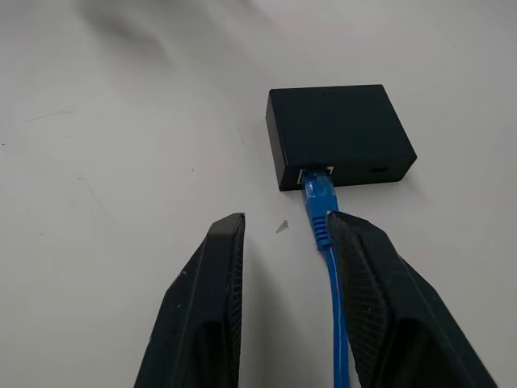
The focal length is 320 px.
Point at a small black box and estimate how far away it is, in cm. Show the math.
Location: (343, 129)
Opposite edges: (270, 140), (403, 129)
Size in the image = √((403 − 270)² + (140 − 129)²) = 133 px
Physical size ≈ 5.5 cm
Distance from the camera = focal length × physical size / size in the image = 320 × 5.5 / 133 = 13.2 cm
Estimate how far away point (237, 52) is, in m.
0.18
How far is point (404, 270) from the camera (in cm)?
6.5
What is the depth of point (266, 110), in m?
0.15
